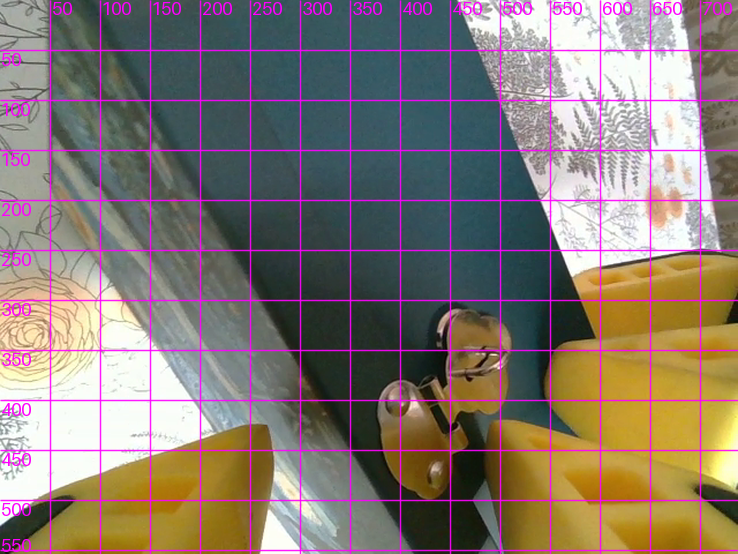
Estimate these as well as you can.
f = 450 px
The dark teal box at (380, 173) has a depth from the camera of 3 inches.
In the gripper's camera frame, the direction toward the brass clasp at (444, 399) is up.
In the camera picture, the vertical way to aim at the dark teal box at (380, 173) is up.
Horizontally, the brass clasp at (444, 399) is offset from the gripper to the right.
